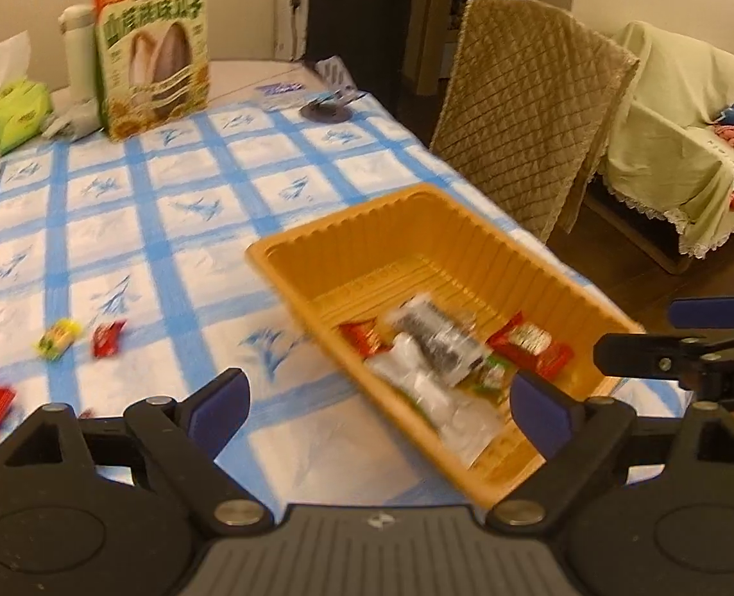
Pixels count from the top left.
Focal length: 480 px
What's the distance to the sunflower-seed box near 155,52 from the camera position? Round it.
About 59 centimeters
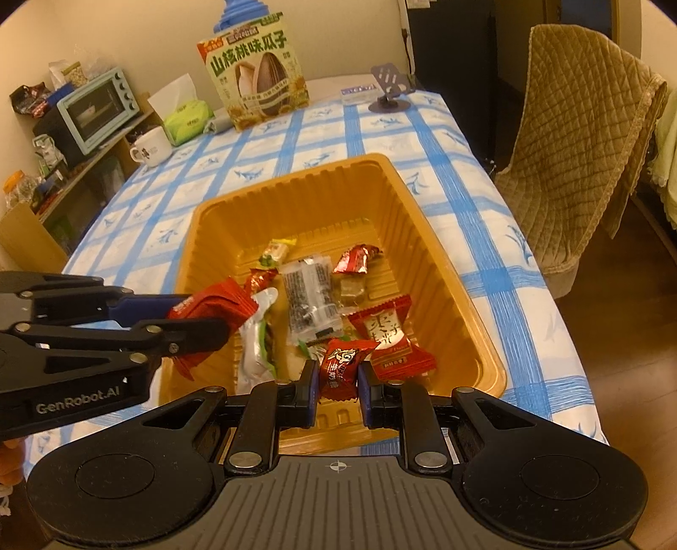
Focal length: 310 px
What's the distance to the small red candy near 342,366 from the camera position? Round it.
About 14 centimeters
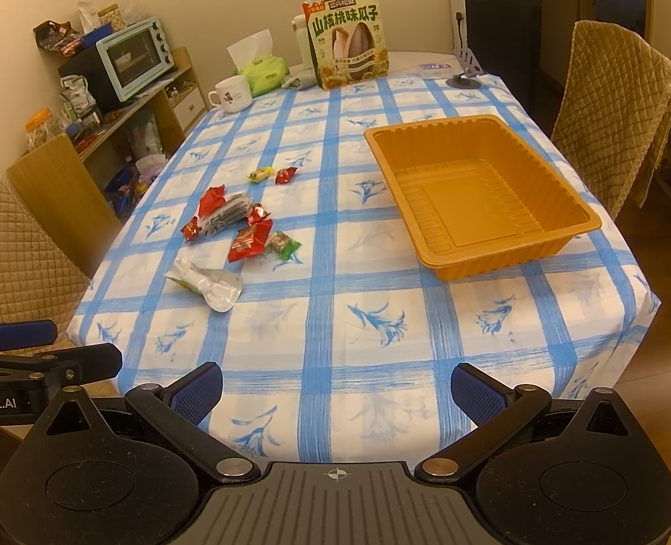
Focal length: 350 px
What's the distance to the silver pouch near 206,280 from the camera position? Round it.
About 40 centimeters
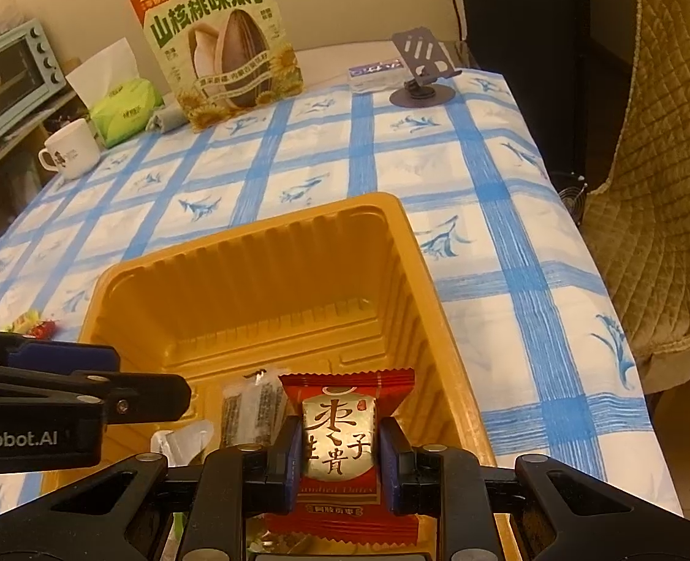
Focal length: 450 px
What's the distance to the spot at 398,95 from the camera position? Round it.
About 59 centimeters
